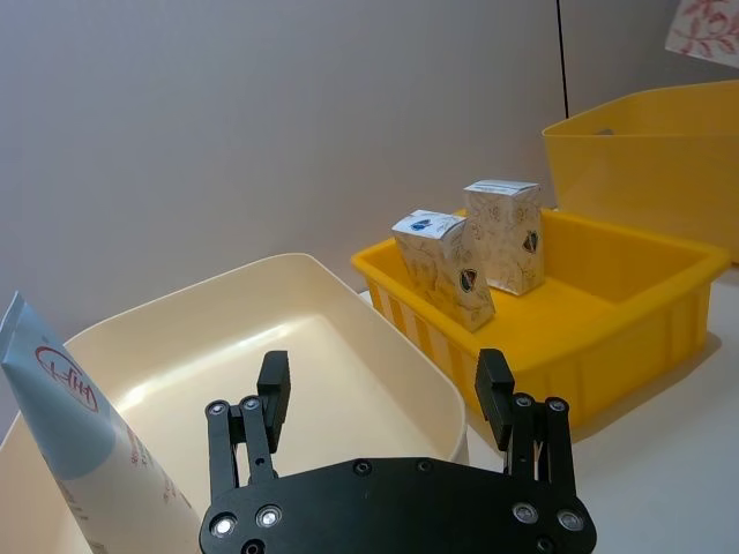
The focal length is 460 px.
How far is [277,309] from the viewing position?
48.3 centimetres

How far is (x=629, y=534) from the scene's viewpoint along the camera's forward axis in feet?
0.71

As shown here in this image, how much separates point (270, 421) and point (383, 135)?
1.287ft

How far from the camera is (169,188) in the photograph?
1.385ft

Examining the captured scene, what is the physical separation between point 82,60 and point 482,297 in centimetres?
38.3

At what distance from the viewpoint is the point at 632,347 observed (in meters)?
0.27

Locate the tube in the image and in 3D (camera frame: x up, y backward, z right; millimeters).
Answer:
(81, 439), at (-64, -181, -116)

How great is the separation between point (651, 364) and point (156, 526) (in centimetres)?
29.9

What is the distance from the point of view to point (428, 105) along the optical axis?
0.50 meters

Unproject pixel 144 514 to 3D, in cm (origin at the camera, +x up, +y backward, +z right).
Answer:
(-10.8, -20.7, -10.3)

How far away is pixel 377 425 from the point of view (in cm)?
32.6

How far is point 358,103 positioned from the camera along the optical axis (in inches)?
18.35

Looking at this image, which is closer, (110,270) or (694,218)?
(694,218)

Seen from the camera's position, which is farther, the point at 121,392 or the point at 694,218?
the point at 121,392

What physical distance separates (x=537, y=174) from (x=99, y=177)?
1.621 feet

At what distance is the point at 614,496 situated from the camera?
0.23 metres

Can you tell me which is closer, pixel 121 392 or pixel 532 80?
pixel 121 392

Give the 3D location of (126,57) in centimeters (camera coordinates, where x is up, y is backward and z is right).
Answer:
(18.7, -37.8, -20.4)
